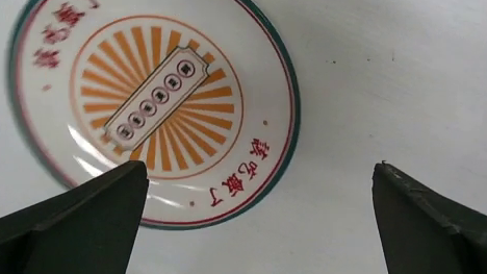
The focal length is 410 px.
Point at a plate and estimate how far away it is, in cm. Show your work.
Location: (145, 59)
Opposite edges: (19, 19), (291, 155)
Span in the image = sqrt((291 - 19)^2 + (155 - 19)^2) = 304 px
Actual span: about 22.4 cm
Distance from the camera = focal length * actual span / span in the image = 410 * 22.4 / 304 = 30.2 cm
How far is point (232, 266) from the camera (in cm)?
37.0
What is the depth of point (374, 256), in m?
0.331
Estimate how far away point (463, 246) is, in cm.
7.8
